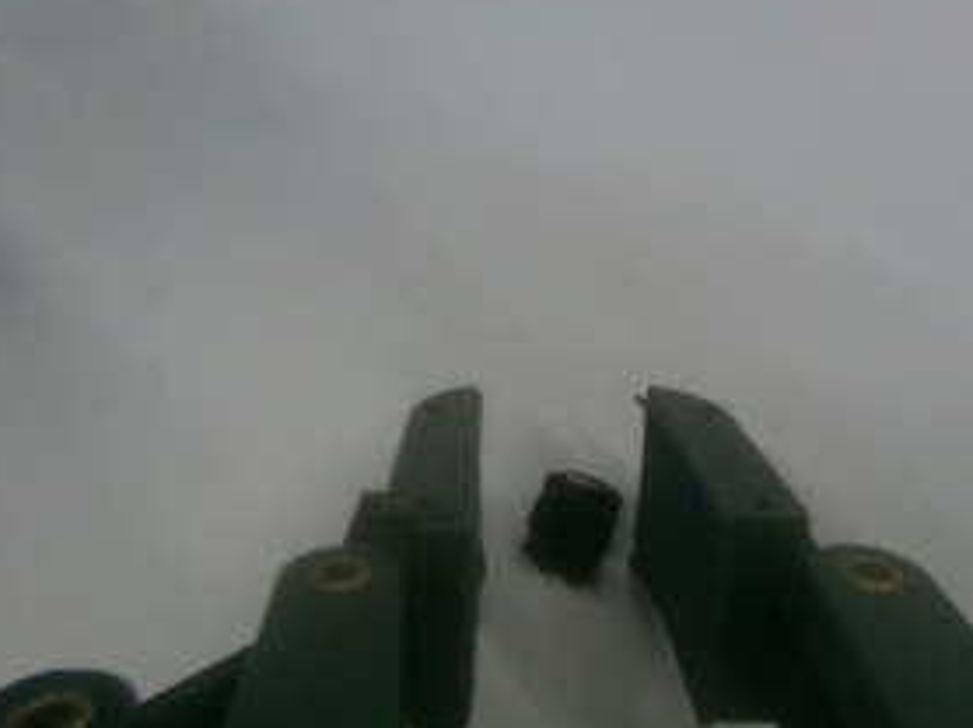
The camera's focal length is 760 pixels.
the small black knob seen at 579,519 width across - 12 mm.
lens-to-small black knob seen at 579,519 distance - 106 mm.
